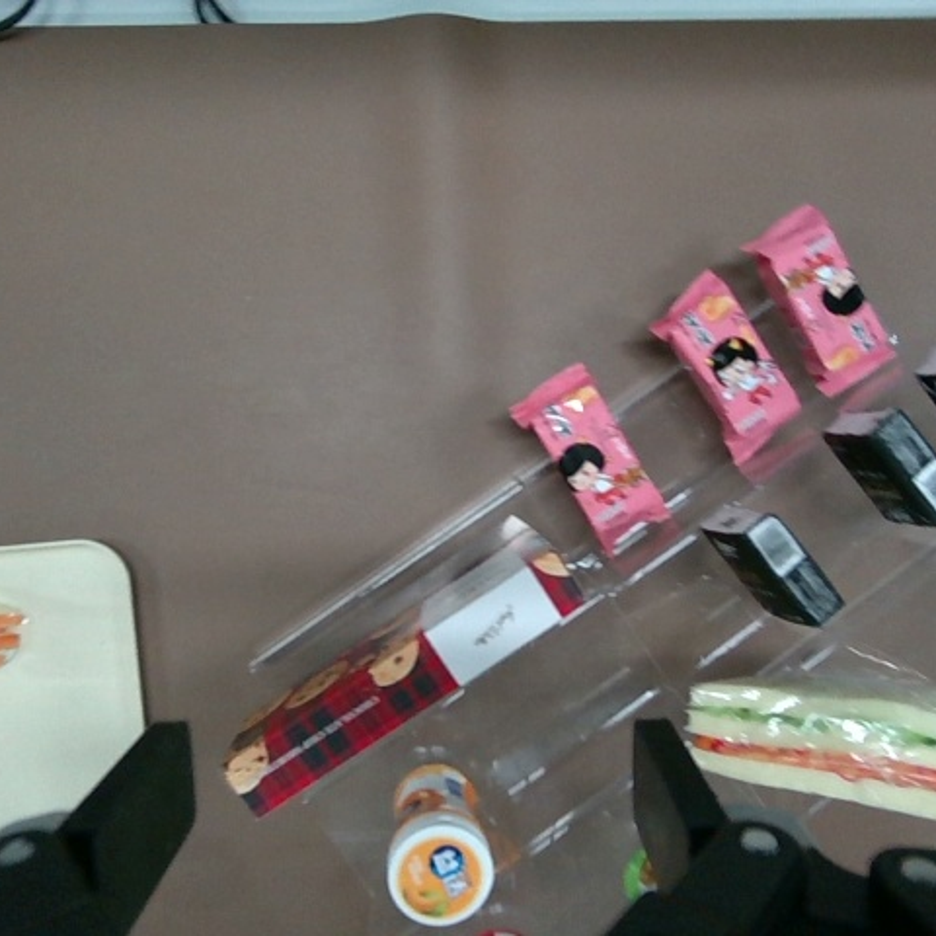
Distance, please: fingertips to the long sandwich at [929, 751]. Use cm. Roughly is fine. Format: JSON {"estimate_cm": 29}
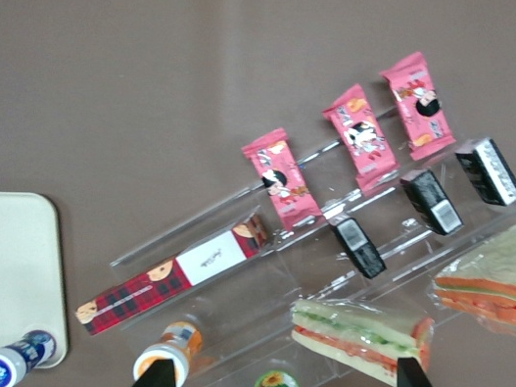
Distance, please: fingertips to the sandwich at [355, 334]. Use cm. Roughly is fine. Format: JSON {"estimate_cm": 21}
